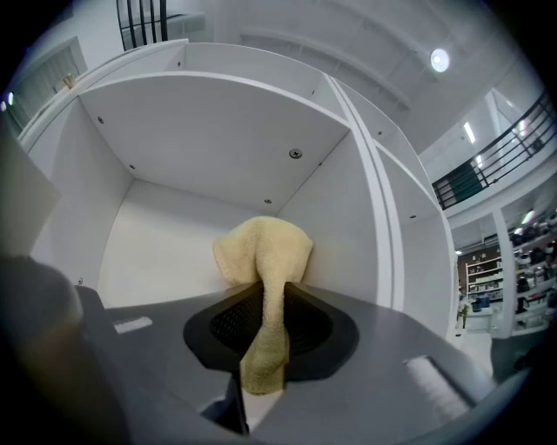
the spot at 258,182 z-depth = 207 millimeters.
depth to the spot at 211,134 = 129 millimeters.
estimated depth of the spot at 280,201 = 252 millimeters.
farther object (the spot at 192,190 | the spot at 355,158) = The spot at 192,190.
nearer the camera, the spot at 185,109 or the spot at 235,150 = The spot at 185,109.
